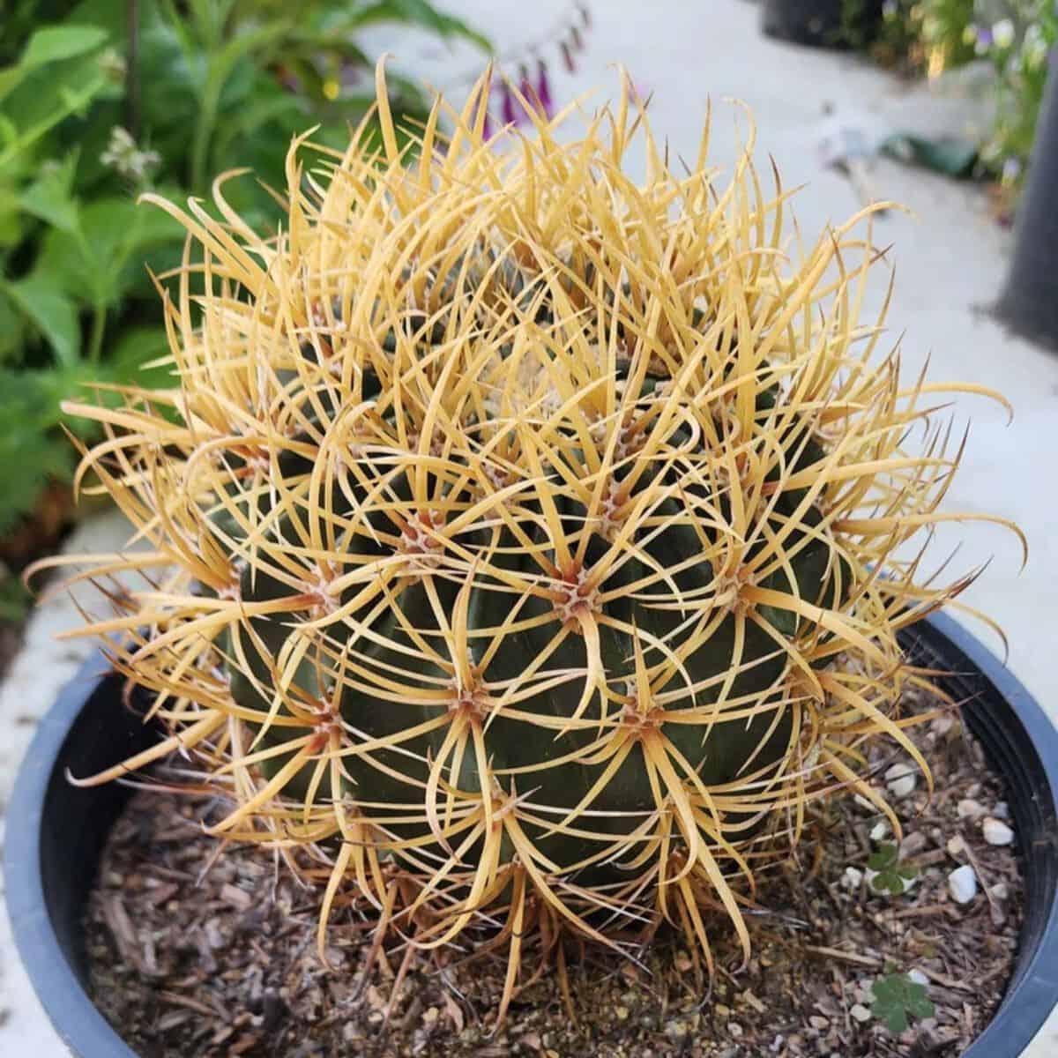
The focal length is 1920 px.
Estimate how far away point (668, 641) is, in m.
0.489
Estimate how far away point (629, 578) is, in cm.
48.8
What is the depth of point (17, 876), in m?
0.561
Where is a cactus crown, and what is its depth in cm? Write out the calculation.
Position in the image: (520, 530)
Edge pixels: (298, 143), (742, 942)
Apparent size = √((742 − 298)² + (942 − 143)²) = 914 px
Real size ≈ 24.0 cm
Distance from the camera = focal length × real size ÷ apparent size = 1920 × 24.0 ÷ 914 = 50.4 cm
